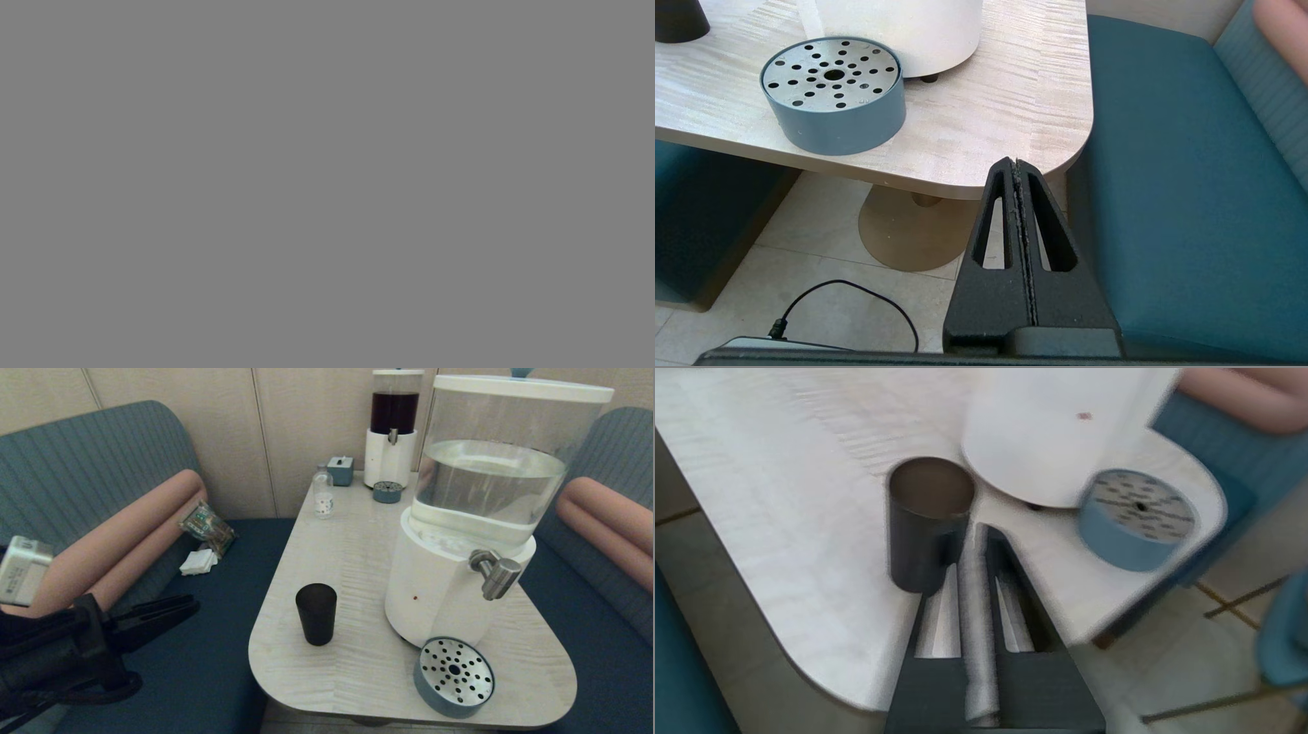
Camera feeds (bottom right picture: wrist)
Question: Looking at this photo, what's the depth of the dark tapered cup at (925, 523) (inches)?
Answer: 13.3 in.

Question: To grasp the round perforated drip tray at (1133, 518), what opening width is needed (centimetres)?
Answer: 11.2 cm.

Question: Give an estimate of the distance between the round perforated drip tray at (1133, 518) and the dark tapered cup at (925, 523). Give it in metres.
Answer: 0.256 m.

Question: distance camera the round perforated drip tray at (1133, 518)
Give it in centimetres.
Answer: 46.0 cm.

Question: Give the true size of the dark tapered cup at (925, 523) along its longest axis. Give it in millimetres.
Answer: 128 mm.

